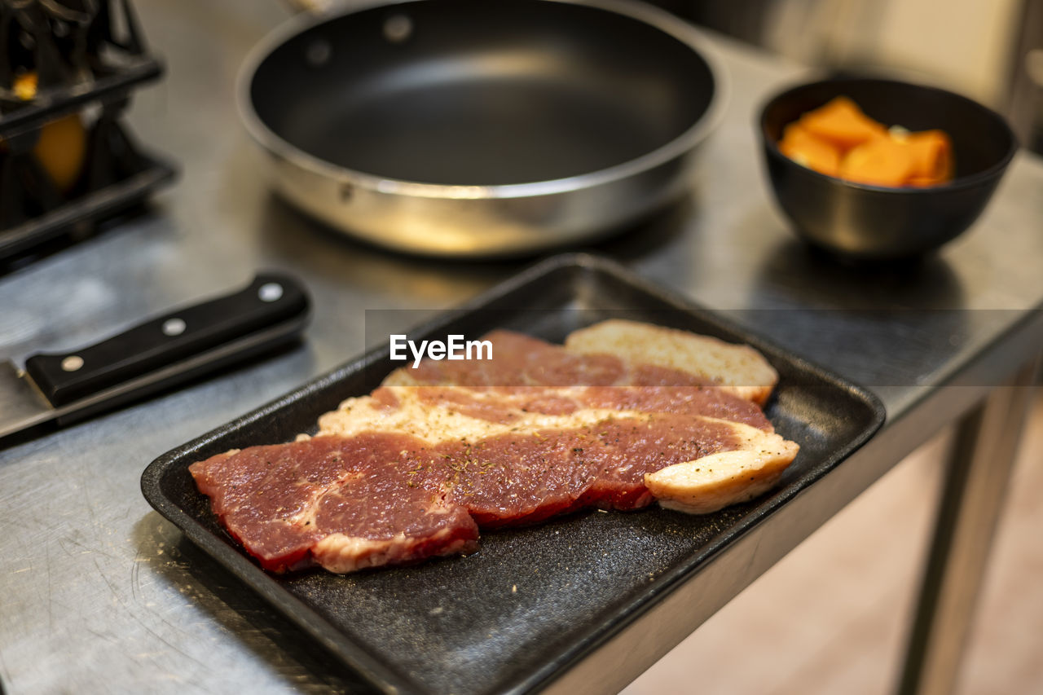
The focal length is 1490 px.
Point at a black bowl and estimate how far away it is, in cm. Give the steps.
Position in the image: (877, 204)
Edge pixels: (771, 179), (1009, 160)
Span in the image = √((1009 − 771)² + (179 − 160)²) = 239 px
Real span ≈ 12.5 cm
Distance = focal length × real span ÷ span in the image = 1490 × 12.5 ÷ 239 = 77.9 cm
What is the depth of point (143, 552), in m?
0.64
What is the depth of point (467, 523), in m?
0.63
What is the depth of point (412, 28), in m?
0.93
